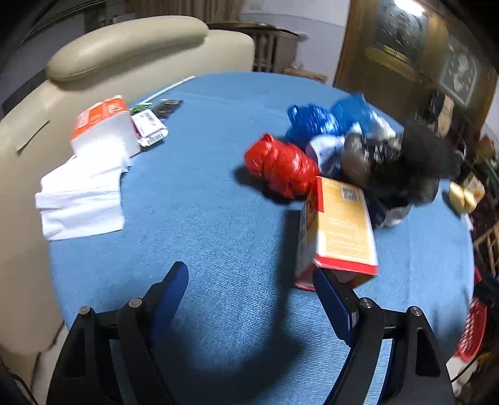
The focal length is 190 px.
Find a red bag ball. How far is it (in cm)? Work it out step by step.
Pixel: (281, 168)
Endpoints: (267, 185), (297, 146)
Span in the image = √((297 - 267)² + (185 - 146)²) = 49 px
True span ≈ 4.8 cm
Distance from the camera = focal length · true span / span in the image = 190 · 4.8 / 49 = 18.6 cm
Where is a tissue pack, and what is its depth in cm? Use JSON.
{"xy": [103, 125], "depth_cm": 16.4}
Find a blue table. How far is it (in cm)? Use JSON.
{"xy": [203, 243], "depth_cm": 15.9}
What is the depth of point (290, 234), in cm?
16.9
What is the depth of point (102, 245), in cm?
14.7
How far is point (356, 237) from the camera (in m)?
0.12
